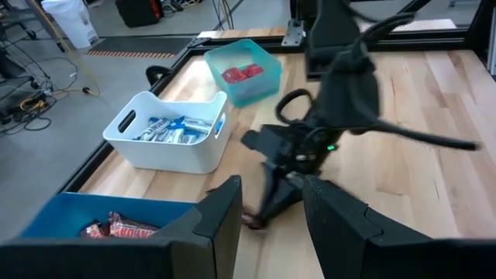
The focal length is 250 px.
With the white handled bin at pixel <194, 158> held fixed, is a leftward move what the gripper needs to line up with it?
(A) No (B) Yes
B
In this view, are the fingertips located to the right of the dark brown-red candy bar at pixel <128, 229>?
(A) Yes (B) No
A
Compared to the dark brown-red candy bar at pixel <128, 229>, which way vertically is the white handled bin at pixel <194, 158> in the image, down or up?
(A) down (B) up
B
